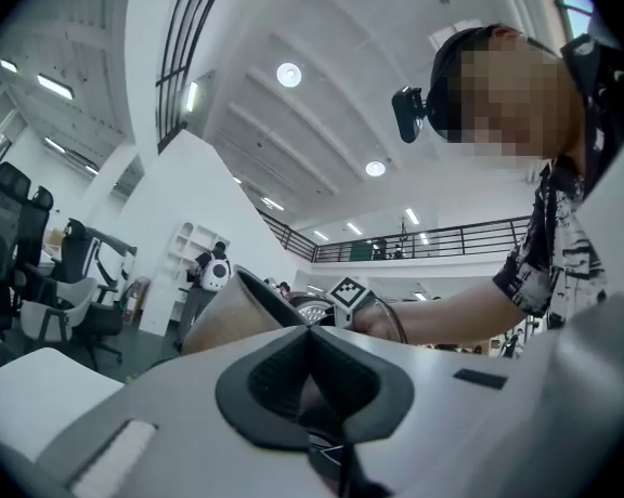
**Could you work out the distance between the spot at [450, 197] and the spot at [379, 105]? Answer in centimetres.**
327.9cm.

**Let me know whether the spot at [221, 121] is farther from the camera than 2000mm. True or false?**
True.

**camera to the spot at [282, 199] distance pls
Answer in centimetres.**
828.1cm.

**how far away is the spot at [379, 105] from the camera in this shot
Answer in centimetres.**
337.4cm.

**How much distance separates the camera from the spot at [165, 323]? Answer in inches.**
71.2in.

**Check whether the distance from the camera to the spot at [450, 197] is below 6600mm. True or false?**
True.

